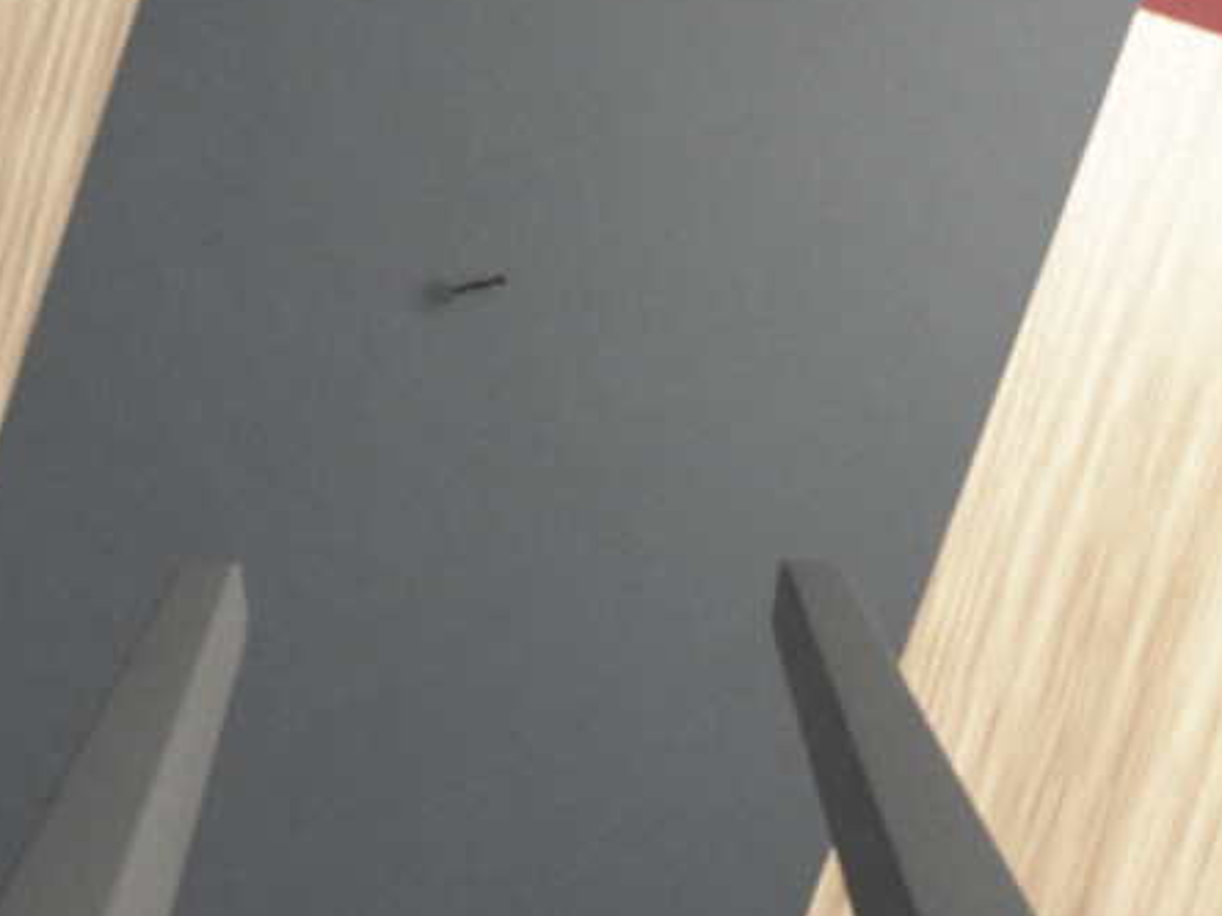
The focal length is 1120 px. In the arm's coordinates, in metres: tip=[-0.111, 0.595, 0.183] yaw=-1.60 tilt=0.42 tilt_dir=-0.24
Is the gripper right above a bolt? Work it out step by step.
Bolt: pixel (467, 288)
Going straight down, the gripper lands at: (438, 362)
Error right in the picture ≈ 0.009 m
Error up in the picture ≈ 0.026 m
Picture right, in the arm's axes = (cos(yaw), sin(yaw)) = (cos(-1.60), sin(-1.60)) = (-0.029, -1.000)
Picture up, in the arm's axes = (-sin(yaw), cos(yaw)) = (1.000, -0.029)
Move = error right × picture right + error up × picture up = 0.009 × (-0.029, -1.000) + 0.026 × (1.000, -0.029) = (0.026, -0.010) m
New position = tip + move = (-0.111, 0.595) + (0.026, -0.010) = (-0.085, 0.585) m
Length of the move = √(0.026² + (-0.010)²) = 0.028 m
Lined up (within 0.02 m)? 0.028 ≥ 0.02, so no
